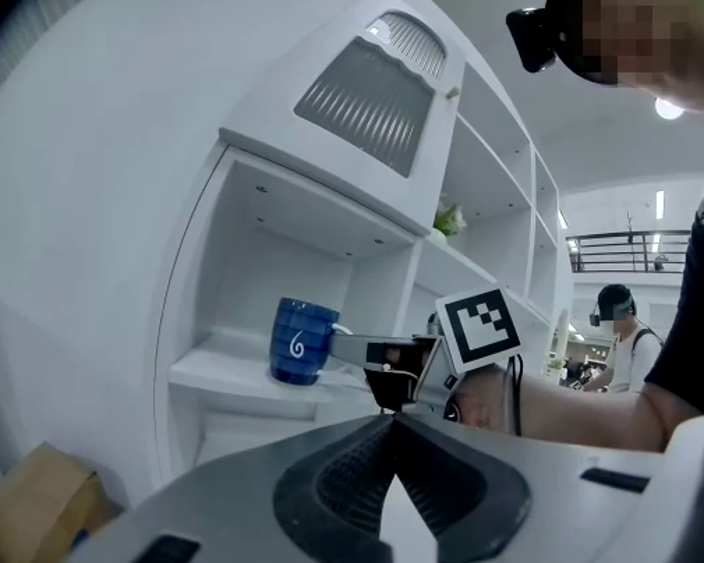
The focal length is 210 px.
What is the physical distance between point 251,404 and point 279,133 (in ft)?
1.625

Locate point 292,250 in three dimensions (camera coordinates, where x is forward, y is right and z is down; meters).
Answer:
(0.458, -0.130, -0.069)

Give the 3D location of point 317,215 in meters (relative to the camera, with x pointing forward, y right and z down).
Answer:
(0.311, -0.052, -0.098)

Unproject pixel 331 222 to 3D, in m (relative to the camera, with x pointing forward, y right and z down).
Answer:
(0.322, -0.033, -0.090)

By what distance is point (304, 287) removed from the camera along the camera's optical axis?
0.467 m

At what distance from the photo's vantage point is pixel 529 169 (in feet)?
1.771

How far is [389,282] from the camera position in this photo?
0.334m

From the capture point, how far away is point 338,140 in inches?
9.65

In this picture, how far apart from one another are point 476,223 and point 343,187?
0.625m

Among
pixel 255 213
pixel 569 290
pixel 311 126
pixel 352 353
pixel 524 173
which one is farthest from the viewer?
pixel 569 290

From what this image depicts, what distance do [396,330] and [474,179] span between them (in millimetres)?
521

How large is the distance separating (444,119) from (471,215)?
0.432 m

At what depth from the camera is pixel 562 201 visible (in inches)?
128.06

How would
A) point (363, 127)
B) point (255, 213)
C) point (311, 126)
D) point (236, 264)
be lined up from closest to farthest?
point (311, 126), point (363, 127), point (255, 213), point (236, 264)

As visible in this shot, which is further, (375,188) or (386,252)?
(386,252)

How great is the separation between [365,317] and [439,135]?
1.159 feet

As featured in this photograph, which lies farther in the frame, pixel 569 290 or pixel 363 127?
pixel 569 290

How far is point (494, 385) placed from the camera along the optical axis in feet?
0.473

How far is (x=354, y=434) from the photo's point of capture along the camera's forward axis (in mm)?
78

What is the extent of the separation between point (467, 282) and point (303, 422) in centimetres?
51.8

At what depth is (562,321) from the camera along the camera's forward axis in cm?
127.0

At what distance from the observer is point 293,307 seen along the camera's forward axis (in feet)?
0.760

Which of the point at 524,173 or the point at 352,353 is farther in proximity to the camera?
the point at 524,173
